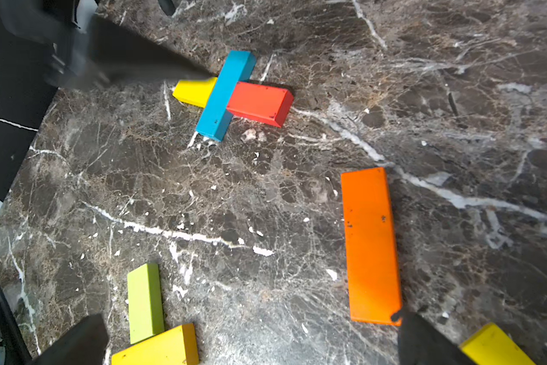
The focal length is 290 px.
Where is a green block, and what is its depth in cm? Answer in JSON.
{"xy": [142, 279], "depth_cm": 27.8}
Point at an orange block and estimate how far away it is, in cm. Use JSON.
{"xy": [374, 284], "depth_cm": 17.5}
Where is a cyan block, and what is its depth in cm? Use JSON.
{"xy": [239, 64], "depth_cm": 29.7}
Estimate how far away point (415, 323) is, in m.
0.08
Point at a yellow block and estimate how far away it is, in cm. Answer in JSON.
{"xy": [162, 356], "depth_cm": 24.0}
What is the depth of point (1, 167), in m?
0.59
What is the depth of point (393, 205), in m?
0.20
